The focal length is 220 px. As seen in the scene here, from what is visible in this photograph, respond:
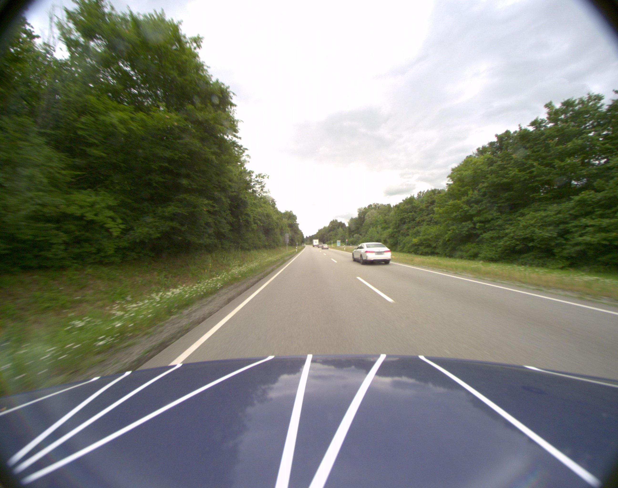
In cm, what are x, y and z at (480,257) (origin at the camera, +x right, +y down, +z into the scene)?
(1701, 111, 2168)

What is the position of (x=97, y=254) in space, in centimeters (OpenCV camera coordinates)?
(-731, 29, 745)

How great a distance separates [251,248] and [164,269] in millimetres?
15127

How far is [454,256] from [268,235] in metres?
26.3

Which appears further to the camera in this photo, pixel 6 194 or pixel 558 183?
pixel 558 183

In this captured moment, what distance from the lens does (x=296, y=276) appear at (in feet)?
37.0

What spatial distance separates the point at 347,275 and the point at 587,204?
1546 centimetres

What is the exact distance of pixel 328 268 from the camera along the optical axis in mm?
14273

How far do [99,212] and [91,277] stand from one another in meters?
2.07

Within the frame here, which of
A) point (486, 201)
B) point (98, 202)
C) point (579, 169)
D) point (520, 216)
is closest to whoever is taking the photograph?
point (98, 202)

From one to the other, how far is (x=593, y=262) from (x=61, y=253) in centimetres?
2417

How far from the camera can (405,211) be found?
141ft

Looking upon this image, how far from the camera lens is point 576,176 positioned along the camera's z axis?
47.9 feet

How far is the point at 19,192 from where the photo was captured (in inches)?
199

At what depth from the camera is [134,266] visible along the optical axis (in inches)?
355

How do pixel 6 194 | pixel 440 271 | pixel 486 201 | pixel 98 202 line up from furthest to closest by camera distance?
pixel 486 201 → pixel 440 271 → pixel 98 202 → pixel 6 194

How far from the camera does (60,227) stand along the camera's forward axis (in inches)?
252

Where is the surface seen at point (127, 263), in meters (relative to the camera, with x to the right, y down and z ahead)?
(-6.96, 0.66, 8.29)

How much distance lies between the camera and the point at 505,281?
8.51 m

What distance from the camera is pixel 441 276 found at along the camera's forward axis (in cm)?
988

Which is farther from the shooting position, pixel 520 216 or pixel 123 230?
pixel 520 216

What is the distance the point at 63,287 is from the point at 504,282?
46.8 ft
